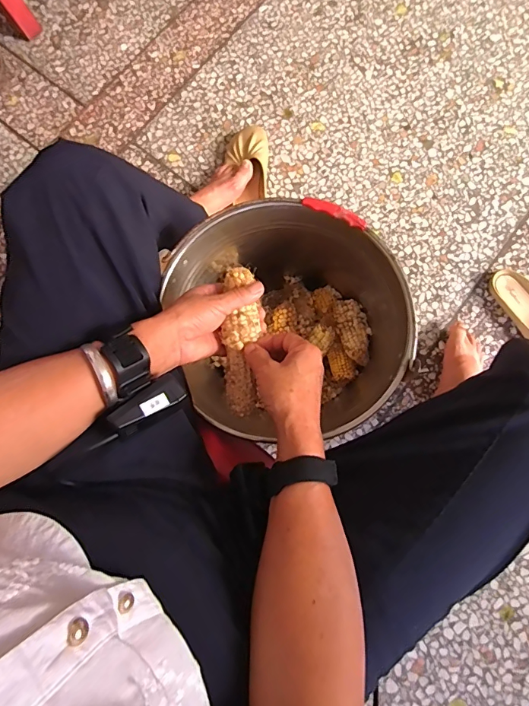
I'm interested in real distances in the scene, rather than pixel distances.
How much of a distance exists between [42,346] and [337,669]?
36.5cm

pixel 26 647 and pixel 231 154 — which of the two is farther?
pixel 231 154

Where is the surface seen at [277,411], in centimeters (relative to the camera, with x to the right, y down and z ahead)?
(1.5, 5.3, 41.5)

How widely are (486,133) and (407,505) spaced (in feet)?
2.836

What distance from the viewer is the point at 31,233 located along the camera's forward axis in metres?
0.443

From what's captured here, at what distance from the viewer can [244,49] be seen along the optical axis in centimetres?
93.5

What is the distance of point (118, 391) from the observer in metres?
0.417

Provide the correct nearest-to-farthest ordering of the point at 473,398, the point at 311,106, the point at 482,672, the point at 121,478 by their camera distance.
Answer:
the point at 473,398
the point at 121,478
the point at 482,672
the point at 311,106

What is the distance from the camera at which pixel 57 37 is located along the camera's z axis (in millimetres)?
984

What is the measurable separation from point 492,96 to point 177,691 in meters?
1.119

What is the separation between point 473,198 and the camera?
0.842 metres

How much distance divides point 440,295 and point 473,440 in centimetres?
54.2

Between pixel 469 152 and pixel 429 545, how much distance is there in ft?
2.749

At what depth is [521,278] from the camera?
80.5 cm

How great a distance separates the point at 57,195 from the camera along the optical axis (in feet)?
1.432

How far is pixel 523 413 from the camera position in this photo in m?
0.346

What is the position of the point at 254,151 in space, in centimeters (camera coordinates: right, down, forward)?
(-1.8, -42.0, 85.1)

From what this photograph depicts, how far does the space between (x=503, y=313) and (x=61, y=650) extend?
2.798ft

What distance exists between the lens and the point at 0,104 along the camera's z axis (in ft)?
3.198

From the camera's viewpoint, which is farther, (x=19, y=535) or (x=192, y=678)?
(x=19, y=535)

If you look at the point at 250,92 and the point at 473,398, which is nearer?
the point at 473,398

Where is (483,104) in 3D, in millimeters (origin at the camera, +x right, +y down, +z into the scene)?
(489, -556, 860)

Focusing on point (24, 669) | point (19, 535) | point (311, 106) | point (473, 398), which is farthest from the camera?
point (311, 106)
